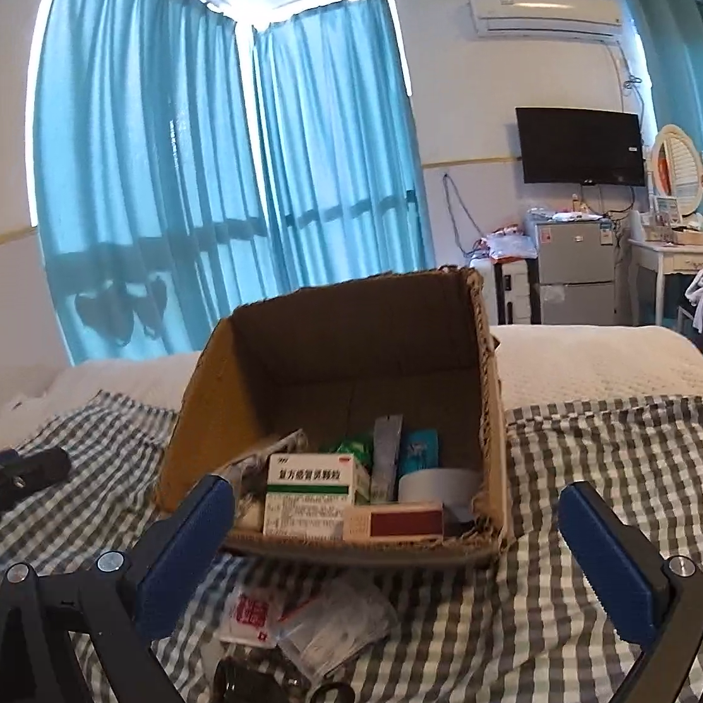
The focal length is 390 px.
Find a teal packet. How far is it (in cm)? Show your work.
Position in the image: (421, 448)
Edge pixels: (400, 453), (438, 451)
Apparent size = √((438 − 400)² + (453 − 451)²) = 38 px
Physical size ≈ 3.8 cm
Distance from the camera = focal length × physical size ÷ apparent size = 390 × 3.8 ÷ 38 = 39.0 cm
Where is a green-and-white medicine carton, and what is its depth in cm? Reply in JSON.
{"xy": [313, 494], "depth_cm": 29.2}
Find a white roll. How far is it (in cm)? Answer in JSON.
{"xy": [439, 487], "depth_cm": 27.6}
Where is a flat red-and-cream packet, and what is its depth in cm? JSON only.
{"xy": [396, 521], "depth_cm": 25.2}
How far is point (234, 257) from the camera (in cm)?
180.2
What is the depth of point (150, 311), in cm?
114.7
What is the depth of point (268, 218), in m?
2.069
